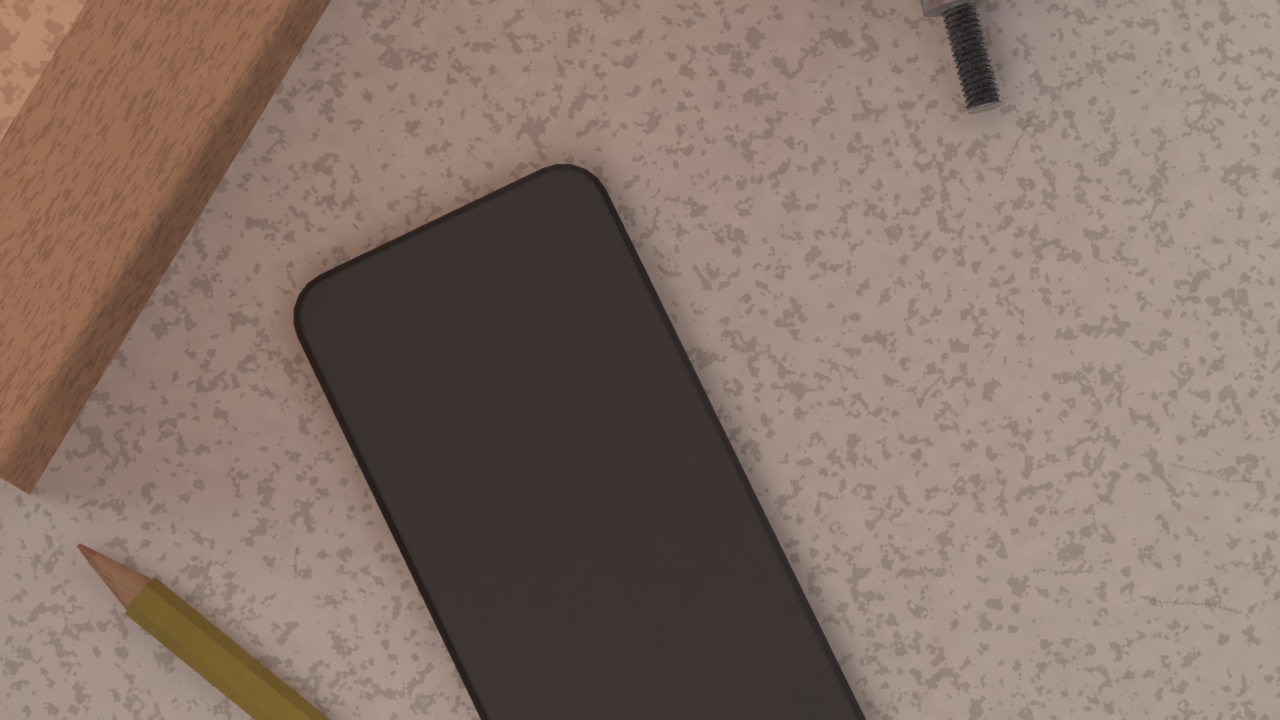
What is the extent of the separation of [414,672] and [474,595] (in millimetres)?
22

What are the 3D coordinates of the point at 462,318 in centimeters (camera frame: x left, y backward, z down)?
(3.7, -96.3, -0.9)

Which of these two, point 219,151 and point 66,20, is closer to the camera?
point 66,20

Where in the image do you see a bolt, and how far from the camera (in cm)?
(968, 51), 96.8 cm

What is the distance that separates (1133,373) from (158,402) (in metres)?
0.207

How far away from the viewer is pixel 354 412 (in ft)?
3.150

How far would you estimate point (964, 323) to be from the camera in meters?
0.971

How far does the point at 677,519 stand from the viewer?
95.8cm

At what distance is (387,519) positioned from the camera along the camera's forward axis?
959mm

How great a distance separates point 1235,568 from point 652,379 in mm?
130

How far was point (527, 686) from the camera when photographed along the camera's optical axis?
953mm

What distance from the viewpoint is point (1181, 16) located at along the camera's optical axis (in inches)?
38.58

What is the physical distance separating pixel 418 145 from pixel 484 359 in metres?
0.050

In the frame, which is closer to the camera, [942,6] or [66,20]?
[66,20]

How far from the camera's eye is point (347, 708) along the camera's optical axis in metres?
0.961

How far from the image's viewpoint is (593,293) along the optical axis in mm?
963

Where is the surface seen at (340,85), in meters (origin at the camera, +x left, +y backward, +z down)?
(0.064, -0.977, -0.059)
